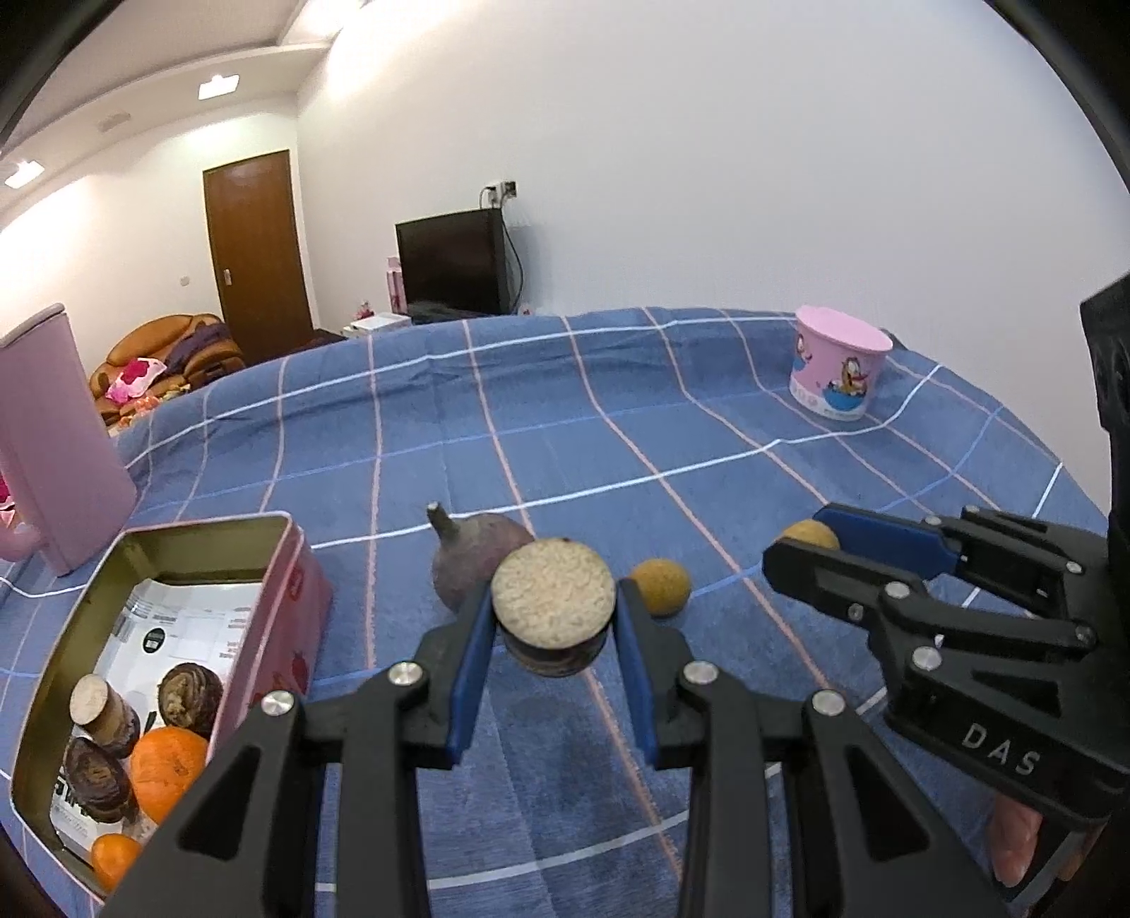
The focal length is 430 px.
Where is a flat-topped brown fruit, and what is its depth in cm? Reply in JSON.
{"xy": [555, 591], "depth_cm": 11.2}
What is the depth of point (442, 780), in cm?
12.1
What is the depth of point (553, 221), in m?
1.330
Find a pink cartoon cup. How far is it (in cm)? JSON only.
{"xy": [841, 352], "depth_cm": 29.9}
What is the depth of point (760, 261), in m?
0.912
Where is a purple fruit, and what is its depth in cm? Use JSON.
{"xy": [477, 543], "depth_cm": 16.5}
